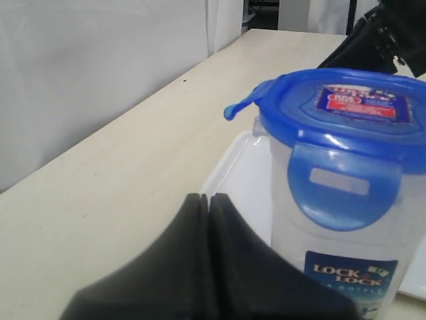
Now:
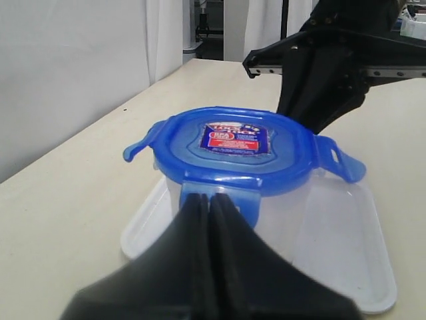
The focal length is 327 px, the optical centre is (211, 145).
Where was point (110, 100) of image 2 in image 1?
[169, 70]
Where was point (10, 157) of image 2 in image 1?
[78, 124]
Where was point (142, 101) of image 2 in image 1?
[201, 72]
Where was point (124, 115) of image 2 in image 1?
[184, 86]
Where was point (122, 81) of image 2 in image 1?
[181, 50]
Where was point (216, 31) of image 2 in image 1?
[270, 2]
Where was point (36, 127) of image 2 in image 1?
[101, 95]
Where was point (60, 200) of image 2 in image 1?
[126, 168]
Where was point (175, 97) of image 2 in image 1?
[235, 68]
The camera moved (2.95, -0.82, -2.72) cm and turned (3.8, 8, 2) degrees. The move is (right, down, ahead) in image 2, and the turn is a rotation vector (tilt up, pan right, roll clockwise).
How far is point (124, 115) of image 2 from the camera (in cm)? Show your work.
In image 1: (184, 86)
Lens distortion: small
With the camera's turn undone = (184, 86) rotated by (-3.8, -8, -2) degrees = (136, 109)
Shift in x = 136 - 124 = 12 px
Pixels from centre = 136 - 211 = -75 px
Depth = (focal length · move right - pixels from centre · move ahead) / shift = (327 · 2.95 - (-75) · (-2.72)) / 12 = (964.65 - 204) / 12 = 760.65 / 12 = 63.4 cm
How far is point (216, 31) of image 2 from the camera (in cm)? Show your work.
In image 1: (270, 2)
Lens distortion: small
With the camera's turn undone = (270, 2) rotated by (-3.8, -8, -2) degrees = (218, 28)
Shift in y = 28 - 31 = -3 px, too small to triangulate
Estimated depth ≈ 360.8 cm
